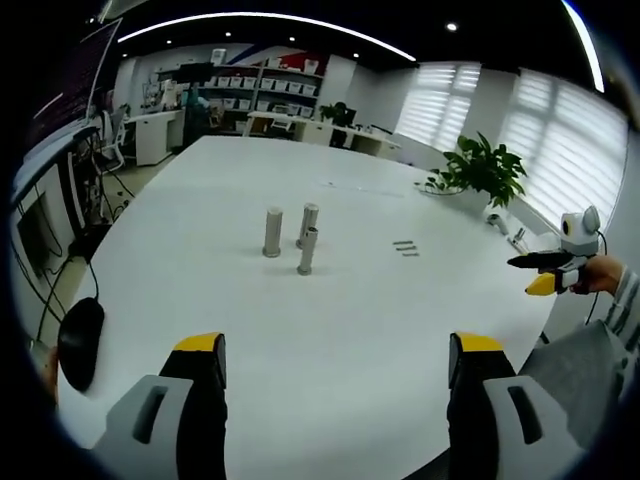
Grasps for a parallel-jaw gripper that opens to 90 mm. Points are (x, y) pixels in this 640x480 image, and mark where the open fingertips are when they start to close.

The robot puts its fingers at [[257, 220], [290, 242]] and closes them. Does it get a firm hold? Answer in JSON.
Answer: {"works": true}

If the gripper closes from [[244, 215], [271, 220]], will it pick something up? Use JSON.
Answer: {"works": false, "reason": "misses"}

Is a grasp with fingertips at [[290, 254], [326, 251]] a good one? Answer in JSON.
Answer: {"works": true}

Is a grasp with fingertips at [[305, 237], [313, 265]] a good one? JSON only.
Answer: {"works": true}

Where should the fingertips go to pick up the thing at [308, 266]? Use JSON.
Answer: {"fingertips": [[293, 248], [321, 254]]}

